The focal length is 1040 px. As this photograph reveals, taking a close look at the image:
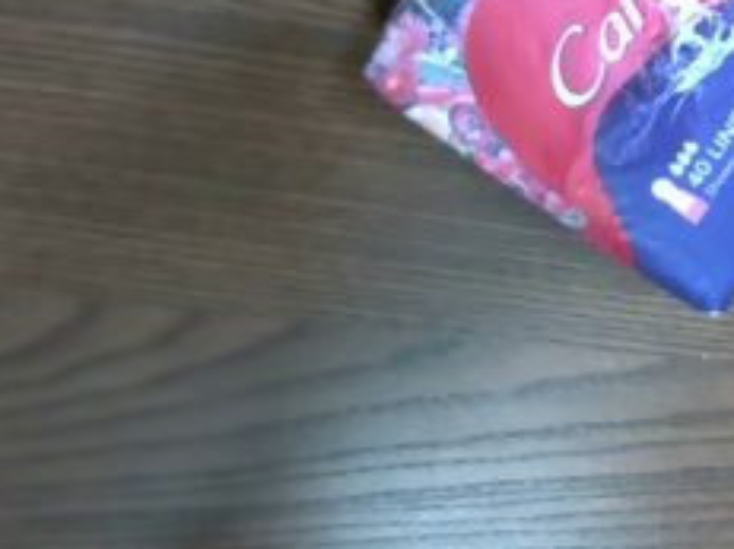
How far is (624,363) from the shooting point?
335 mm

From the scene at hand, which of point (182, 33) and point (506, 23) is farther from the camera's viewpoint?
point (182, 33)

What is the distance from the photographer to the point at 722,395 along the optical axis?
1.098 ft

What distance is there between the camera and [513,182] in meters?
0.27

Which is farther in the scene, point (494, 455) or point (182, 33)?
point (494, 455)

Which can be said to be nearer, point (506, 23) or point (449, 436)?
point (506, 23)

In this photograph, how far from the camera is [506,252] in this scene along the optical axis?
0.33m

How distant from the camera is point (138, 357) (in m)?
0.35

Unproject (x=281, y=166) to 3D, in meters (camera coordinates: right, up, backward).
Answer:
(-0.024, 0.033, -0.327)

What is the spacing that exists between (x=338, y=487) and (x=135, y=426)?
67mm

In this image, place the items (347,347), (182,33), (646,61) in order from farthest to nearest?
(347,347) → (182,33) → (646,61)

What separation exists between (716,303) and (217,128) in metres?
0.16

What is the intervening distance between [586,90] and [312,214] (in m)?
0.11

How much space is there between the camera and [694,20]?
0.803 ft

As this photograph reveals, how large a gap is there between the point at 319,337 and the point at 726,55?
0.16 m

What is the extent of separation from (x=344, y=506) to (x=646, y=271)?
0.14 metres

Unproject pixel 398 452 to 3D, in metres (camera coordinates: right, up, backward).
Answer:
(0.012, -0.059, -0.351)

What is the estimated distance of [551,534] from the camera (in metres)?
0.35

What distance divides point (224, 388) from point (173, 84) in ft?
0.32

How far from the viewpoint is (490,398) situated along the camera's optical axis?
0.34 m

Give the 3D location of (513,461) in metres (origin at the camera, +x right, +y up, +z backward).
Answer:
(0.050, -0.064, -0.348)

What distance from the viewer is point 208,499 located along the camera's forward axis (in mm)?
362

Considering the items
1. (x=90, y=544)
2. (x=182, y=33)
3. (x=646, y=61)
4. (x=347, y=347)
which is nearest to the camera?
(x=646, y=61)
